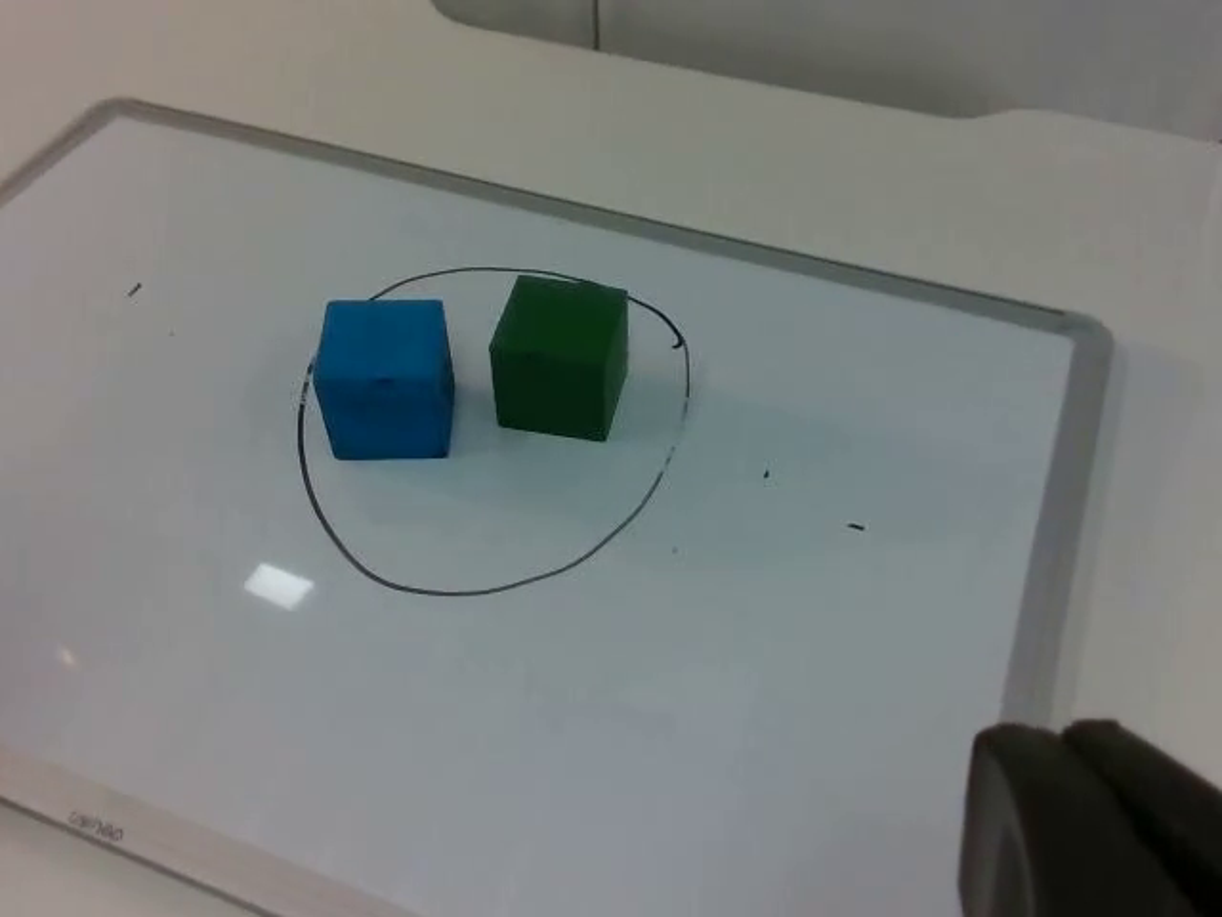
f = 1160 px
Query: Is the blue cube near [384, 367]'s width under 2.9 inches? (yes/no)
Result: yes
